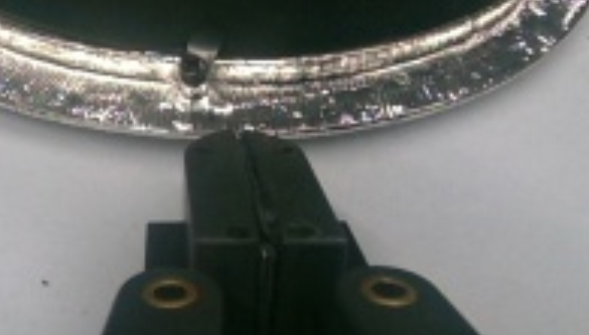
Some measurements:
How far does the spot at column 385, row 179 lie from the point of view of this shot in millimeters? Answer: Depth: 125 mm.
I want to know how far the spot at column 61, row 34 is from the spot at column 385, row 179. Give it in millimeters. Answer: I get 63 mm.
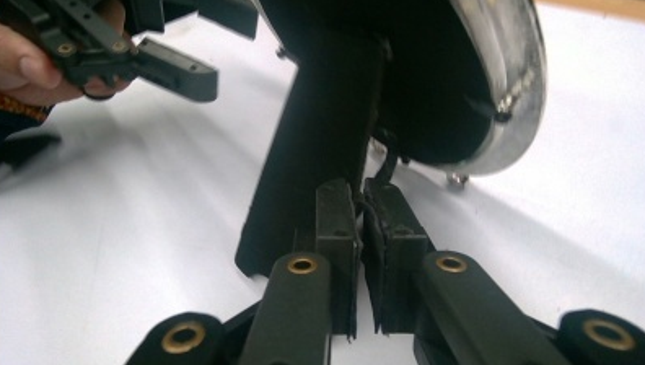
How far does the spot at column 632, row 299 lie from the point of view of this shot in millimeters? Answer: Depth: 154 mm.
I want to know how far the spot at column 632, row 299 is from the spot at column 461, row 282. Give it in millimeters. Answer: I get 147 mm.
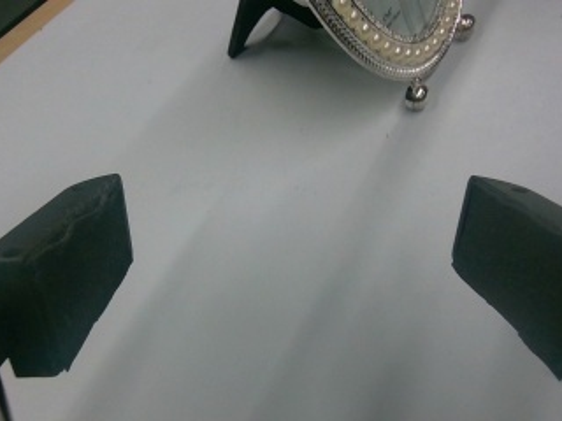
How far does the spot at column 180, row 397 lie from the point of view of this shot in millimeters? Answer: Depth: 138 mm.
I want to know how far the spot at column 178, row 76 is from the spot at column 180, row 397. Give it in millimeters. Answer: I get 194 mm.
